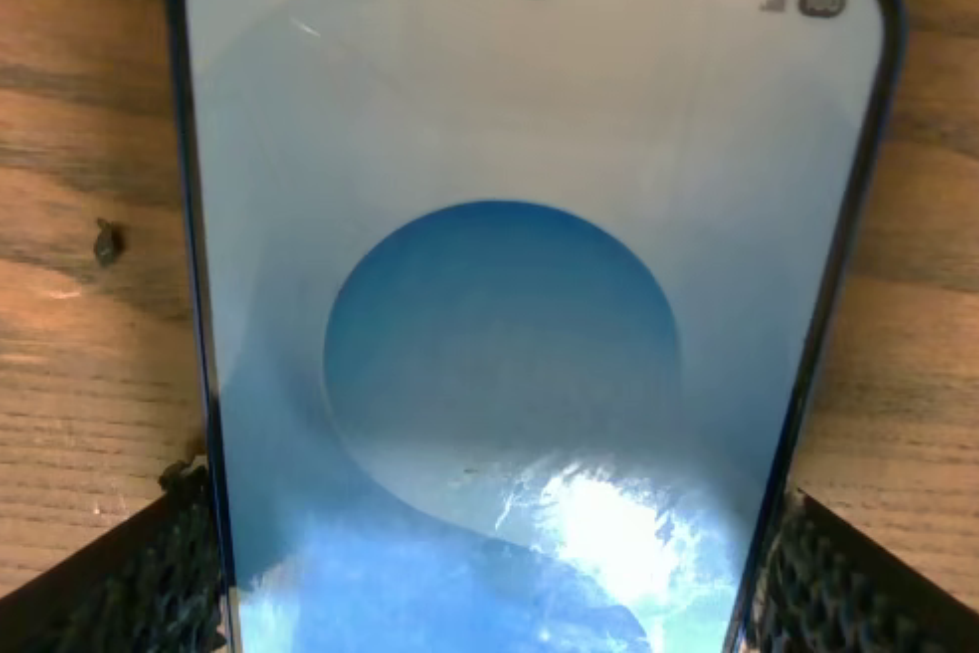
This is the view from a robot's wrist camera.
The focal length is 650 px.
Could you tell me the side and height adjustment to line the gripper up with the phone located at x=532, y=134? Tell me briefly.
0.4 cm right and 5.7 cm up, then it's aligned.
